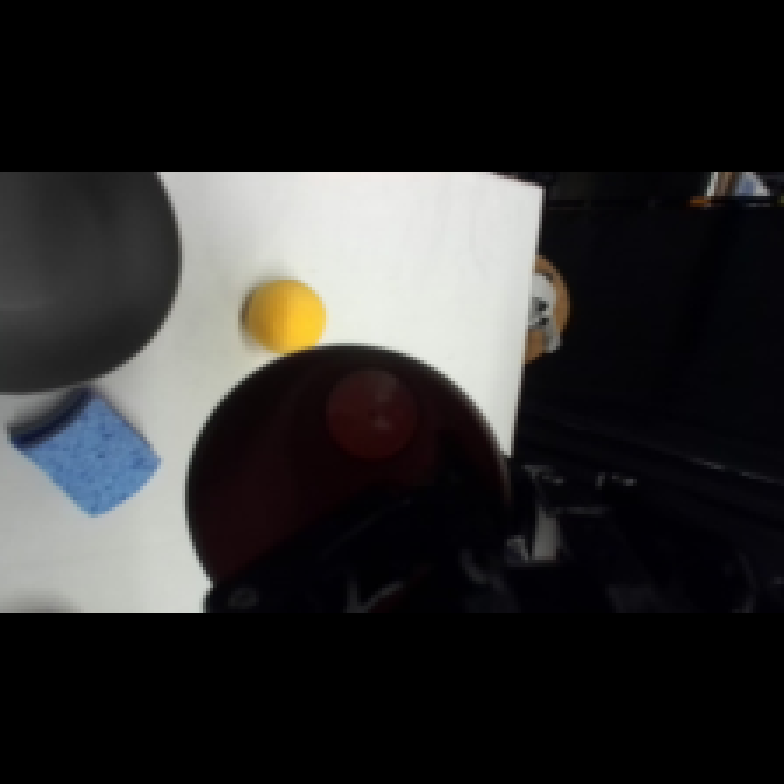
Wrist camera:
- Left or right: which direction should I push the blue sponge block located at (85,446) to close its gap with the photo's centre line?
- Right.
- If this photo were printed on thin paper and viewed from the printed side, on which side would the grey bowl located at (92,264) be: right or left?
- Left.
